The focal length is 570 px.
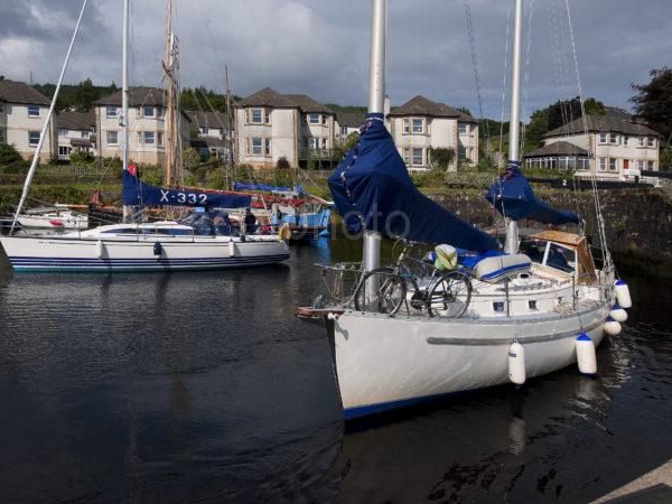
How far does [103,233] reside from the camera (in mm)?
24266

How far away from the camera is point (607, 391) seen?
12.9 metres

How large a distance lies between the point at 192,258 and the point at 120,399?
14.3 metres

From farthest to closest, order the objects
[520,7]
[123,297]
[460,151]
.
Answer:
[460,151] > [123,297] > [520,7]

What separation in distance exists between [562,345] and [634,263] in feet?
66.6

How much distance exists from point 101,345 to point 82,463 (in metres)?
6.26

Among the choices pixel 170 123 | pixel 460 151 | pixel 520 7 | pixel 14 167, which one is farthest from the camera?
pixel 460 151

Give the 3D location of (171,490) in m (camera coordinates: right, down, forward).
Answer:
(-2.38, 3.44, 8.29)

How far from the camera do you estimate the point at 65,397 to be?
446 inches

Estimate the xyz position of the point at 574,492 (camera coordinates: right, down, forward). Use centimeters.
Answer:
(350, 354, 885)

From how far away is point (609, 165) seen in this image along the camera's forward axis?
61978mm

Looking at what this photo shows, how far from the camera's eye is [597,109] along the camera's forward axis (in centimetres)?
7916

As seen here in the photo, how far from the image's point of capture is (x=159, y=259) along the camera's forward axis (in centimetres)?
2464

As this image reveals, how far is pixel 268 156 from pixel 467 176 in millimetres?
21667

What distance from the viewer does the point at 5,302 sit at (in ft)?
61.7

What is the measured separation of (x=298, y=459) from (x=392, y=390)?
2.07 m

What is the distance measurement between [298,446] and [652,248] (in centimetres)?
2688

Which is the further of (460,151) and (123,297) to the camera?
(460,151)

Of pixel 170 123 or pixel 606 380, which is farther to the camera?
pixel 170 123

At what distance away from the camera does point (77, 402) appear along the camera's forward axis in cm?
1109

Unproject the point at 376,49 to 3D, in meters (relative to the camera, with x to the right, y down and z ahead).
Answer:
(0.68, -3.39, 9.48)

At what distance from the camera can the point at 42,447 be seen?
9284 mm

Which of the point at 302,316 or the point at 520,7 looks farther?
the point at 520,7
